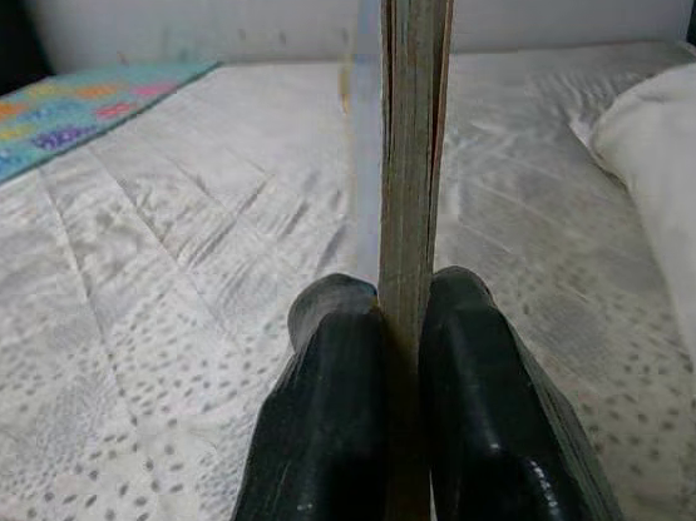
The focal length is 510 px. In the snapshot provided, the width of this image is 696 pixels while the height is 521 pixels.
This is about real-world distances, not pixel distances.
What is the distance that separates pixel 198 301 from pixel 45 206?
431 mm

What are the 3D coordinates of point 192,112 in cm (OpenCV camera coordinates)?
(-35.0, -33.5, 116.0)

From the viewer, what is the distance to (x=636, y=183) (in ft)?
1.715

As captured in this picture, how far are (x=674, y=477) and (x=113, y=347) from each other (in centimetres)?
45.7

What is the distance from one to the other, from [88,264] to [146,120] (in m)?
0.626

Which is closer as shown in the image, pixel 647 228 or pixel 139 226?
pixel 647 228

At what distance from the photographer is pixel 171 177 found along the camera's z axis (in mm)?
831

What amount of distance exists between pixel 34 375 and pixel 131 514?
19.6cm

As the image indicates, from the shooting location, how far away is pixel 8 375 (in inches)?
18.20

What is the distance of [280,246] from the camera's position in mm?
601

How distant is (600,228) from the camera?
57.8cm

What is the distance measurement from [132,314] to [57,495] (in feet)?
0.645

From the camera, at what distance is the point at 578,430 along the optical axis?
63 mm

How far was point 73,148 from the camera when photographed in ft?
3.347

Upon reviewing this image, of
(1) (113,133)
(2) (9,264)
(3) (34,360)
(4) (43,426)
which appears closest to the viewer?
(4) (43,426)

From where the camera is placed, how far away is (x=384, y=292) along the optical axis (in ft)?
0.259

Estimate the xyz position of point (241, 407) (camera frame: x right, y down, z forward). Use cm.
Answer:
(-8.2, 11.5, 39.5)

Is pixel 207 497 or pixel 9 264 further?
pixel 9 264

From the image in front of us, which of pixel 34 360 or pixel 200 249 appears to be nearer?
pixel 34 360

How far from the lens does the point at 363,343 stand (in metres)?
0.068

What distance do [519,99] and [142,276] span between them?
77.7 centimetres

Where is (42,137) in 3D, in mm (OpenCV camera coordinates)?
(-645, -260, 1090)

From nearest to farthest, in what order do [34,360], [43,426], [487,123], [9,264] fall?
[43,426] < [34,360] < [9,264] < [487,123]
